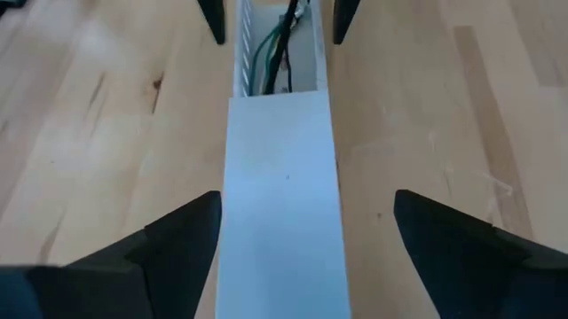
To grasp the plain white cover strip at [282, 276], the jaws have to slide left.
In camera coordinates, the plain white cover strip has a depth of 4.4 inches.
